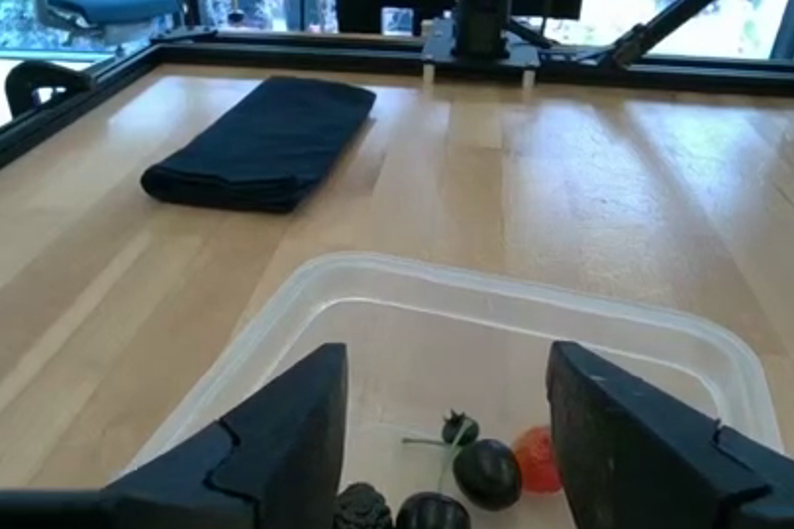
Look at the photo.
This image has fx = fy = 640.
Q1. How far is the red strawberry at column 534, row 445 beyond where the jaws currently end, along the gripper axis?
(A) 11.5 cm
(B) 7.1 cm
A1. (A)

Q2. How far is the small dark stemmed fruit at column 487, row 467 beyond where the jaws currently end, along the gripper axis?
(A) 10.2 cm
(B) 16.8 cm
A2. (A)

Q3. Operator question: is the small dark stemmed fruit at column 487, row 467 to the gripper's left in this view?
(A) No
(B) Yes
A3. (A)

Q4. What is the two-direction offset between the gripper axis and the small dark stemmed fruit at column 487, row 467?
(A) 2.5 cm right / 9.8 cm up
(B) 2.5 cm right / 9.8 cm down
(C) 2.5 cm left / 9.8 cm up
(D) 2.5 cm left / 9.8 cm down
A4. (B)

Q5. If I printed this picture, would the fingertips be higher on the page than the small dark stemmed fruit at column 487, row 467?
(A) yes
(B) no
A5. (A)

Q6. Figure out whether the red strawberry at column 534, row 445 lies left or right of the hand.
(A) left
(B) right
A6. (B)

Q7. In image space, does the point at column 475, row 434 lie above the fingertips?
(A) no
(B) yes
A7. (A)

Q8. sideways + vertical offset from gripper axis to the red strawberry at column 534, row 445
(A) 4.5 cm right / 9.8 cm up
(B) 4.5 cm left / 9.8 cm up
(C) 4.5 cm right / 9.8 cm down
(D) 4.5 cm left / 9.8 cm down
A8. (C)

